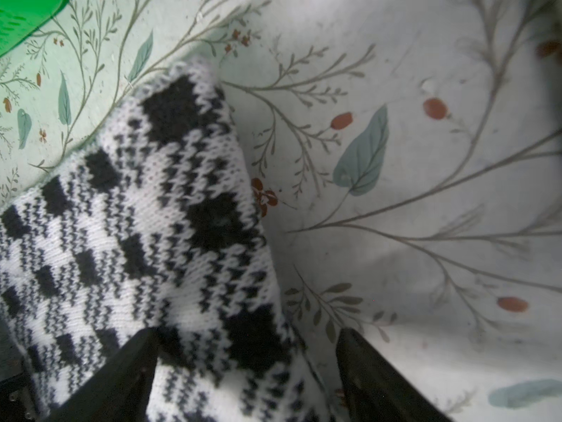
lens-to-scarf at (141, 237) distance: 9.0 cm
spatial distance pixel (481, 238) to pixel (201, 149): 11.0 cm
distance from pixel (348, 323) to the scarf at (141, 237): 10.5 cm
